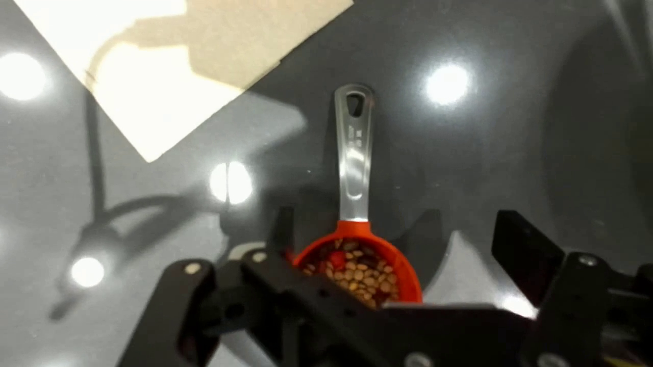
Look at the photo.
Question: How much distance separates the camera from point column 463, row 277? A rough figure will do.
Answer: ~20 centimeters

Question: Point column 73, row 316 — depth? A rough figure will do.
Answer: ~20 centimeters

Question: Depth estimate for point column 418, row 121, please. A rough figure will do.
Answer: ~20 centimeters

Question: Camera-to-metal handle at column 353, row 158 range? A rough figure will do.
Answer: ~19 centimeters

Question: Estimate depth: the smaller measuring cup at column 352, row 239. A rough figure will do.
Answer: ~18 centimeters

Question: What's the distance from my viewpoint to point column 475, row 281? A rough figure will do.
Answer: ~21 centimeters

